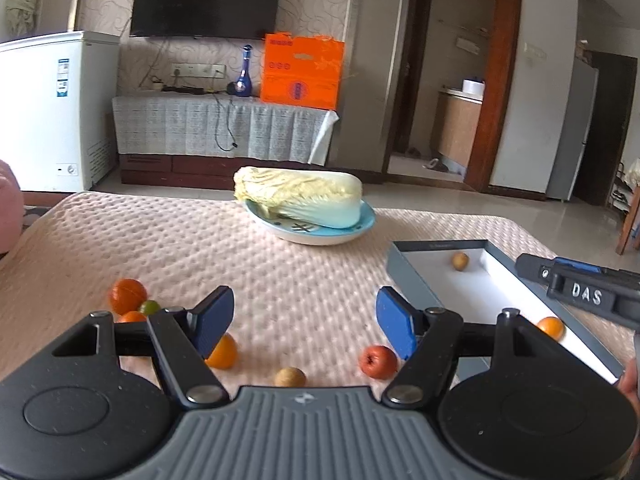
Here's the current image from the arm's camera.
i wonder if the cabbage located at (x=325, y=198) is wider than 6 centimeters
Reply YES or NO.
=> YES
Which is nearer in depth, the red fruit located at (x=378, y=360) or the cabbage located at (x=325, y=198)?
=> the red fruit
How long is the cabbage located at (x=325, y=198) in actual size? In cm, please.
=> 19.5 centimeters
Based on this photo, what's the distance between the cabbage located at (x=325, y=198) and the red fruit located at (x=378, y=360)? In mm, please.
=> 277 millimeters
